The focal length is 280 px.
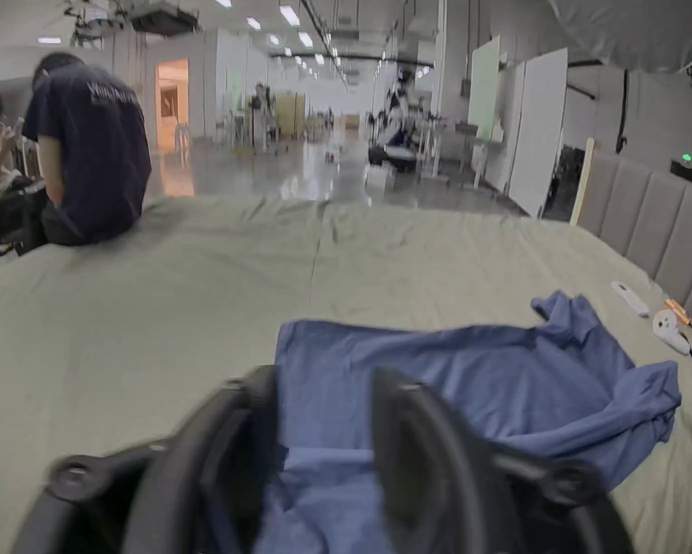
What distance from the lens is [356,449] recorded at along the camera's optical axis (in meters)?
0.257

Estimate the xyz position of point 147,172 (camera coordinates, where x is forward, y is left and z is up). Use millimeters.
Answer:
(659, 579, 296)

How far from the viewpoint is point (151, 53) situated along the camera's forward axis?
4360mm

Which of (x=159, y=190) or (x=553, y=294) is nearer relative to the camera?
(x=553, y=294)

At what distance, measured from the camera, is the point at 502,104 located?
3.061 metres

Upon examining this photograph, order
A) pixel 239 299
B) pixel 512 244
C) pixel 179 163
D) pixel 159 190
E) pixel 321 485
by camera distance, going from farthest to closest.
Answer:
pixel 179 163 → pixel 159 190 → pixel 512 244 → pixel 239 299 → pixel 321 485

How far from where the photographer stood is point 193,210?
31.28 inches

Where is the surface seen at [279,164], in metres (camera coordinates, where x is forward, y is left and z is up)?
(4.062, 1.021, 1.722)

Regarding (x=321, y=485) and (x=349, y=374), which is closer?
(x=321, y=485)

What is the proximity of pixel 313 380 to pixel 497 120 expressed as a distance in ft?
13.218

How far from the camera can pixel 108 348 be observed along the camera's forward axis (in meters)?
0.305

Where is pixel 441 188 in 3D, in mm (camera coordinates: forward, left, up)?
(3358, -1218, 1088)

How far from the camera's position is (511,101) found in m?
2.808

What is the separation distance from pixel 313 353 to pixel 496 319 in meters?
0.313

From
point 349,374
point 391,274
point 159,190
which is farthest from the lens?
point 159,190

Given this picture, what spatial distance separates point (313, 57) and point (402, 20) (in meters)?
2.523

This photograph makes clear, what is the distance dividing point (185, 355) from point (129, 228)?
1.821ft

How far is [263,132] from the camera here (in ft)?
17.109

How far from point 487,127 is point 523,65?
3.280 feet

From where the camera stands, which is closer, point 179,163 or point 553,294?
point 553,294

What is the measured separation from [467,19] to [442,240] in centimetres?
625.3

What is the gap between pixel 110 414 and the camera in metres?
0.227

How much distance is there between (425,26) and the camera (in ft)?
15.594
